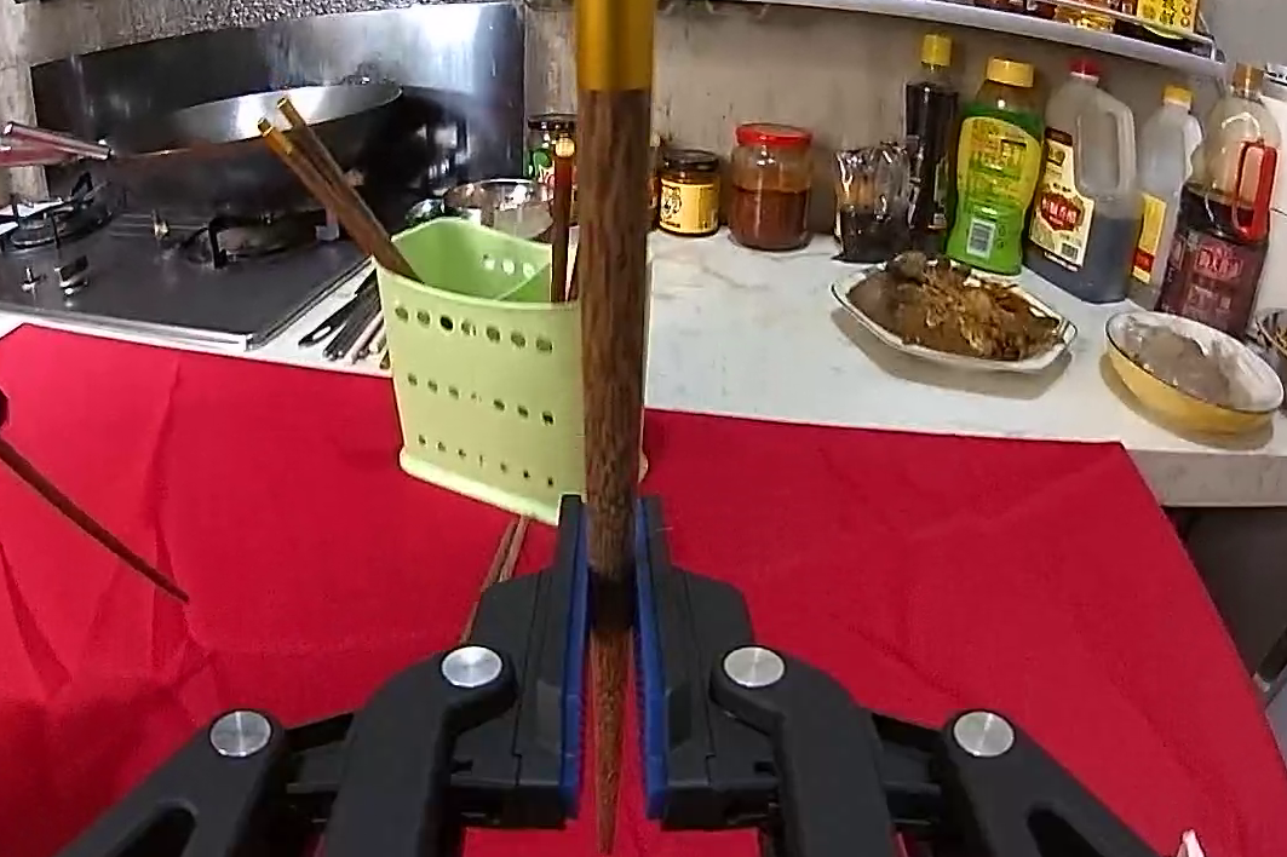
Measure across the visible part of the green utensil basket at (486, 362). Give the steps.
True span ≈ 16.5 cm
Edges: (475, 225), (487, 502)
Apparent span = sqrt((487 - 475)^2 + (502 - 225)^2) = 277 px
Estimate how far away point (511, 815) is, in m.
0.064
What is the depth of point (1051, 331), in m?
0.571
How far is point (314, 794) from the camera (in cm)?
6.2
